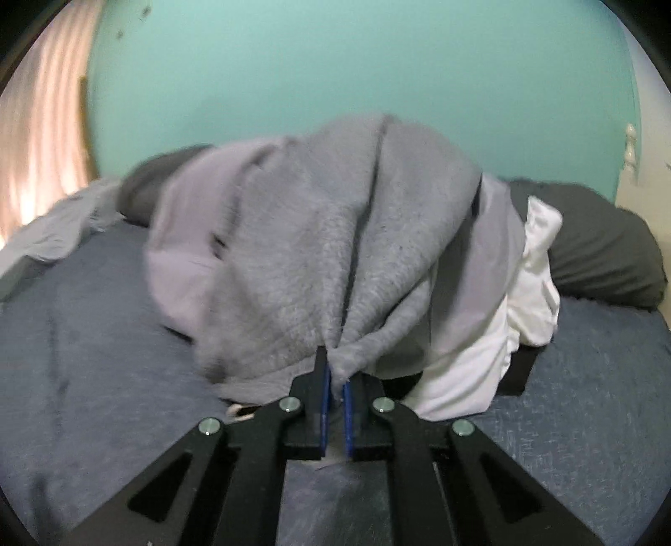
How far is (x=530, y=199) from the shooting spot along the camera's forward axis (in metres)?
0.356

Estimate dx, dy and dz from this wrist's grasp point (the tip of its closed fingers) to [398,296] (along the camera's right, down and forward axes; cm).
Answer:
(3.3, -3.2, 0.9)

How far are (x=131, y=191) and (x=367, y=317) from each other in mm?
936

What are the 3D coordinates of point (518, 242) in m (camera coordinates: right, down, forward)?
(0.248, -0.062, 0.280)

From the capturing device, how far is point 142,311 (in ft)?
1.190

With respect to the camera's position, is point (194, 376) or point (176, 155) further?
point (176, 155)

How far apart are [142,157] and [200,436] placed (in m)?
1.448

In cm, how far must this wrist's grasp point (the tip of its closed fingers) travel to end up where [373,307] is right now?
3.2

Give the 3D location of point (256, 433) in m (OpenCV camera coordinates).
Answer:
(-0.023, 0.043, 0.066)

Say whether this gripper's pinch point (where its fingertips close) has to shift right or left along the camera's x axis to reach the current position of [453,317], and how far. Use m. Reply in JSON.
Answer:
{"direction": "right", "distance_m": 0.115}

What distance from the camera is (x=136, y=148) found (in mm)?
889

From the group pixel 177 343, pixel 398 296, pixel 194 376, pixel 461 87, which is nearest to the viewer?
pixel 398 296

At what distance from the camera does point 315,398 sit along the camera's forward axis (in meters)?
0.086

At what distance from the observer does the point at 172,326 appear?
297 mm

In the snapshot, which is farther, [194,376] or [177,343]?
[177,343]

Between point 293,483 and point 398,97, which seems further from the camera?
point 398,97

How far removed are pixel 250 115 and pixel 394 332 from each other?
94.0 centimetres

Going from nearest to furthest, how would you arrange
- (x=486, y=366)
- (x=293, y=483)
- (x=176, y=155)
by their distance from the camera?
(x=293, y=483) → (x=486, y=366) → (x=176, y=155)

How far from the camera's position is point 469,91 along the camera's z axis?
1.728ft

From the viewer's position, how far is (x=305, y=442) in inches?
2.64

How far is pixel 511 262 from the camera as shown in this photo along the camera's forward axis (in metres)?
0.261

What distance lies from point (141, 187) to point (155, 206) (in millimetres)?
147

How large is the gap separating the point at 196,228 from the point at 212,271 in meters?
0.079

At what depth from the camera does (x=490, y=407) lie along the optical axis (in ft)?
0.797

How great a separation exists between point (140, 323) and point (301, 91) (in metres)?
0.801

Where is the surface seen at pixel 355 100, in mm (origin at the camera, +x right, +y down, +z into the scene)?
(63, -581, 645)

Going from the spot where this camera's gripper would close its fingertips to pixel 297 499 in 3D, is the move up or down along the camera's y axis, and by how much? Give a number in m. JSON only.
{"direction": "down", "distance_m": 0.151}
